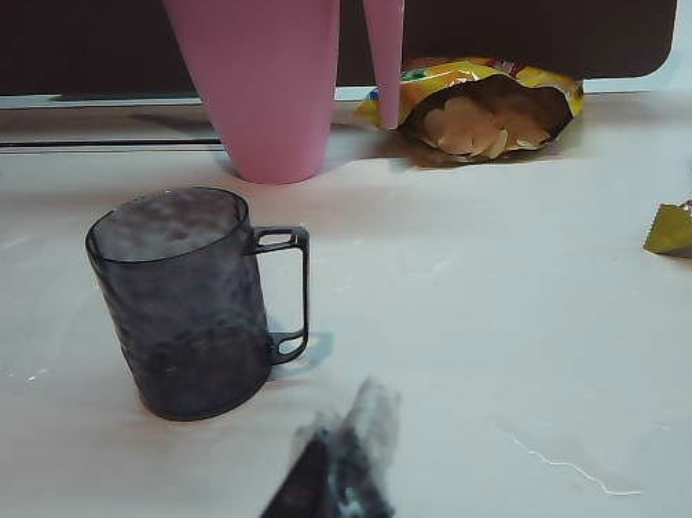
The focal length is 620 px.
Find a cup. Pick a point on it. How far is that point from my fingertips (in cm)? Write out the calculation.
Where the fingertips would meet: at (336, 441), depth ≈ 9.6 cm
Cup: at (186, 300), depth ≈ 29.0 cm
Forward = object depth − fingertip depth = 29.0 − 9.6 = 19.4 cm
Right of the fingertips ≈ -8.7 cm
Down from the fingertips ≈ 1.0 cm
Distance = √(forward² + right² + down²) = √(19.4² + (-8.7)² + 1.0²) = 21.3 cm
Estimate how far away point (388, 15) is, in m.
0.490
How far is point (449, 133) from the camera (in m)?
0.605
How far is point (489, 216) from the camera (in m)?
0.492
